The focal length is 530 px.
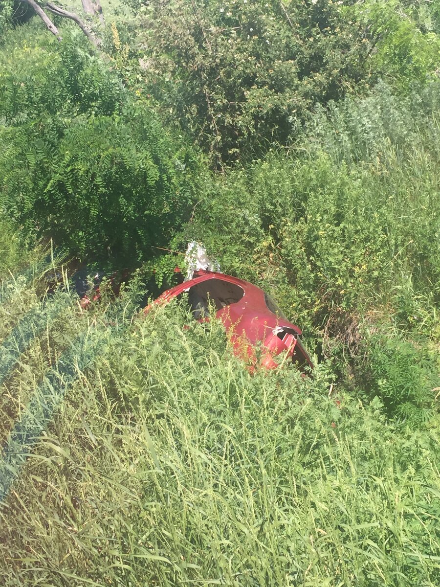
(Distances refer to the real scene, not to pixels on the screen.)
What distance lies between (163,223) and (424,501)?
361cm

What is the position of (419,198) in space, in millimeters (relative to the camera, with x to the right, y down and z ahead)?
(2111, -1000, 5566)

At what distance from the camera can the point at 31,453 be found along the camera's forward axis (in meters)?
2.69

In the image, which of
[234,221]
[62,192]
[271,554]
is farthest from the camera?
[234,221]

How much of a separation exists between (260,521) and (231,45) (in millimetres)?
6699

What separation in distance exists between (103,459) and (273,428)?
0.90m

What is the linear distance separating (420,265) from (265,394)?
2897 millimetres

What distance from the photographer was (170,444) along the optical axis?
2.64 m

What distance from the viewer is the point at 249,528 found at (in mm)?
2158

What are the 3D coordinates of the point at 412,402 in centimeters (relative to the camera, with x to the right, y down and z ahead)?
(149, 85, 407)

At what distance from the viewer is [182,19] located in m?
7.41

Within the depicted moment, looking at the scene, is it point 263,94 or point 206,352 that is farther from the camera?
point 263,94

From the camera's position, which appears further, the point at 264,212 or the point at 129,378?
the point at 264,212

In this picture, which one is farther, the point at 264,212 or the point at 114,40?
the point at 114,40

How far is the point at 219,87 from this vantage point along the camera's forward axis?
7.22 meters

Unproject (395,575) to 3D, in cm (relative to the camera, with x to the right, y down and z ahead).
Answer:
(73, 117, 217)

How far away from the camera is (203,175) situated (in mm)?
6176

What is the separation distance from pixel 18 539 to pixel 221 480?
0.99 m

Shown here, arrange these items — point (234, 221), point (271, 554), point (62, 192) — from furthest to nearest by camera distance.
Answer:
point (234, 221)
point (62, 192)
point (271, 554)

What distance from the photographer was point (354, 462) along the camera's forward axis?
9.22 ft

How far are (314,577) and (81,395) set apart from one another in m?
1.59

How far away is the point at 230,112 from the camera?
7.32 m

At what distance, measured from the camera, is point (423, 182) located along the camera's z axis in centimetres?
589
